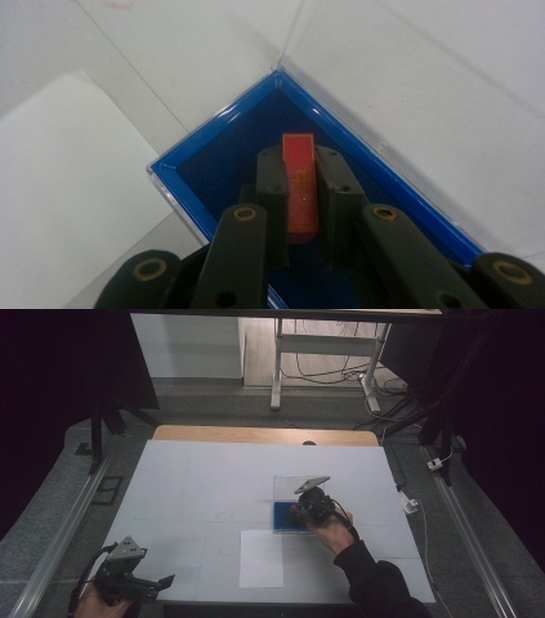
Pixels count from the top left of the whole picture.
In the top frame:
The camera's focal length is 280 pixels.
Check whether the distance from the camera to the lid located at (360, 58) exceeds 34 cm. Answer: no
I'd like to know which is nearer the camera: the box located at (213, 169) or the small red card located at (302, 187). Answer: small red card
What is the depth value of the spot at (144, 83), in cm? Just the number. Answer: 16
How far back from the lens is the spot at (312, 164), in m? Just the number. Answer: 0.10
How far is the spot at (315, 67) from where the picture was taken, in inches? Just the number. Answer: 7
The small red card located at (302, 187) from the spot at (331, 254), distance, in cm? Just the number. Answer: 2
